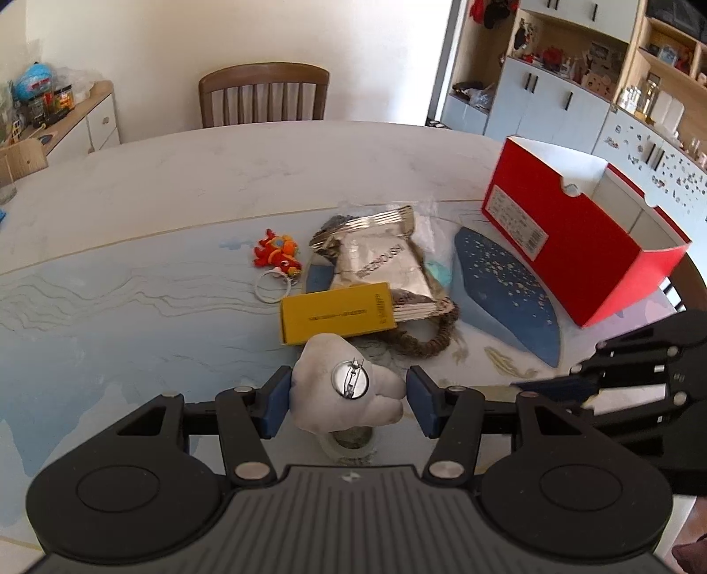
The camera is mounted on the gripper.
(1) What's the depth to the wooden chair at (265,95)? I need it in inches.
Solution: Approx. 39 in
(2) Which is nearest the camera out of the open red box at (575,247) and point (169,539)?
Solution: Point (169,539)
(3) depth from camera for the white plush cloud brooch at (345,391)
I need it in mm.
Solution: Approx. 133 mm
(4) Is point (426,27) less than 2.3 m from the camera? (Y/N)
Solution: Y
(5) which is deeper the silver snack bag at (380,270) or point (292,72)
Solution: Point (292,72)
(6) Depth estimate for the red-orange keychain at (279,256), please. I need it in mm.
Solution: Approx. 280 mm
